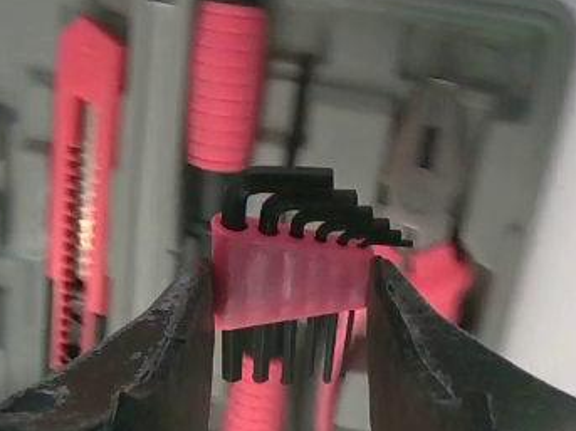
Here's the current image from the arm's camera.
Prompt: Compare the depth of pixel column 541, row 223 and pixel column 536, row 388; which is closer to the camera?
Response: Pixel column 536, row 388

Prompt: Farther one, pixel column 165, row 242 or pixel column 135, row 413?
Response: Pixel column 165, row 242

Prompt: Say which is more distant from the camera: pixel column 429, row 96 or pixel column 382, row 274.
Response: Pixel column 429, row 96

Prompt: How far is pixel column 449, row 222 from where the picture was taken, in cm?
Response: Approx. 21.1 centimetres

